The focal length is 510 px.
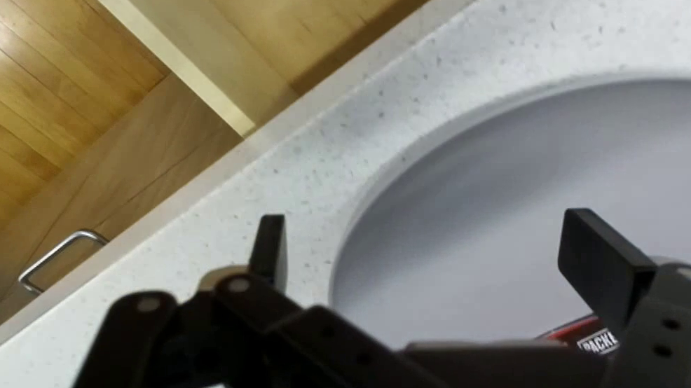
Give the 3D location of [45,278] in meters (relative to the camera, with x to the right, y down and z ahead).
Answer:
(-0.300, 0.084, 0.505)

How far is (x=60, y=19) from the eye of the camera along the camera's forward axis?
43.75 inches

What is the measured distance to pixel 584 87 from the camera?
0.725 ft

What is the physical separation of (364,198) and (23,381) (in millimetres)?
269

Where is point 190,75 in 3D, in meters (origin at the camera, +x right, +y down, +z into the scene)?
(-0.087, -0.067, 0.286)

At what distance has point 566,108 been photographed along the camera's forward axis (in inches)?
8.95

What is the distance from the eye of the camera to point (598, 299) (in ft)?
0.469

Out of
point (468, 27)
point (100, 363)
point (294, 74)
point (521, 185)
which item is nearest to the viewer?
point (100, 363)

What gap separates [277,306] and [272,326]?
0.012 metres

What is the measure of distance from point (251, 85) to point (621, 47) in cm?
21.1

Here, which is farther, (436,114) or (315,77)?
(315,77)

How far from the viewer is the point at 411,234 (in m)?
0.266

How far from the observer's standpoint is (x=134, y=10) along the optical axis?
0.874 ft

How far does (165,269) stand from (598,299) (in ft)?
0.719

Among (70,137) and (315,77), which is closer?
(315,77)

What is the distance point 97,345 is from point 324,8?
1.010 feet

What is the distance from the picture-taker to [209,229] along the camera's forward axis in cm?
26.8

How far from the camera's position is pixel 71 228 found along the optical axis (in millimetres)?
607

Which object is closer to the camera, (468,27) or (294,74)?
(468,27)

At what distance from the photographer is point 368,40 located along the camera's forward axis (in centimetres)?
36.9

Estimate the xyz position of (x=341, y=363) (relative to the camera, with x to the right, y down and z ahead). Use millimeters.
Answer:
(-1, 28, 86)

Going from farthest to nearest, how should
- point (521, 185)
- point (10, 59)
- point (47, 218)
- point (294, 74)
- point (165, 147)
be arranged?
point (10, 59) > point (47, 218) > point (165, 147) > point (294, 74) > point (521, 185)

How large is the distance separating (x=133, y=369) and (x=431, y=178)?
178 mm
